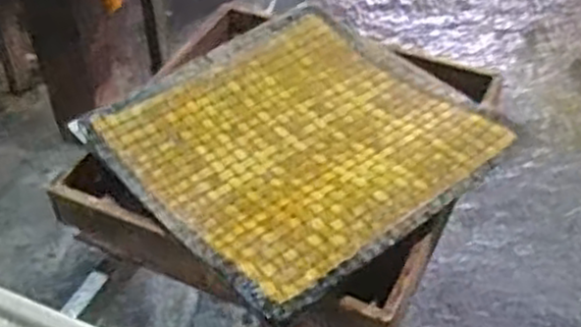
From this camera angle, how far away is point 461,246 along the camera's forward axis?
72.73 inches

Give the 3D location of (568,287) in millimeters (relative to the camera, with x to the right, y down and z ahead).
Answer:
(650, 289, 1751)

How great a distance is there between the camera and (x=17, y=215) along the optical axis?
6.479ft

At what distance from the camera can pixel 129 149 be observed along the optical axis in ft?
3.68

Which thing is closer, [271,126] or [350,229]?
[350,229]

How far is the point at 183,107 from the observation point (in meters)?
1.18

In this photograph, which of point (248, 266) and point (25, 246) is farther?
point (25, 246)

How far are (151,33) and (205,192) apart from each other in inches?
41.10

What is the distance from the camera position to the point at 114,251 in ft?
3.91

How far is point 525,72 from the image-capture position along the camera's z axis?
91.08 inches

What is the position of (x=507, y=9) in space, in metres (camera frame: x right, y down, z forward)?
(0.765, -0.543, 2.619)

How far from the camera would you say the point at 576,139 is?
2119 millimetres

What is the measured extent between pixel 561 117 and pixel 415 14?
2.177 ft

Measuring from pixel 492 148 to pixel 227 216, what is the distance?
39.2 centimetres

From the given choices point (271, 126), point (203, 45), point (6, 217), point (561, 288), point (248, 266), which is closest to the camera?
point (248, 266)

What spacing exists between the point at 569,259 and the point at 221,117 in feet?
3.44

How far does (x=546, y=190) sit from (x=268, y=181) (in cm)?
115.0

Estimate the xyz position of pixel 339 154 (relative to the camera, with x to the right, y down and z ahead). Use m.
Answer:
(0.071, -0.013, 1.094)

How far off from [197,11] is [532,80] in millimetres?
1296

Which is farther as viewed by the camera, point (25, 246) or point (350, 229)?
point (25, 246)

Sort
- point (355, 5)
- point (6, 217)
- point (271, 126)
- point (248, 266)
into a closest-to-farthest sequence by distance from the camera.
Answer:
1. point (248, 266)
2. point (271, 126)
3. point (6, 217)
4. point (355, 5)

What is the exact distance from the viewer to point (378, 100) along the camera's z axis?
1.20m

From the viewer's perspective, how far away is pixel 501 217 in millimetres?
1909
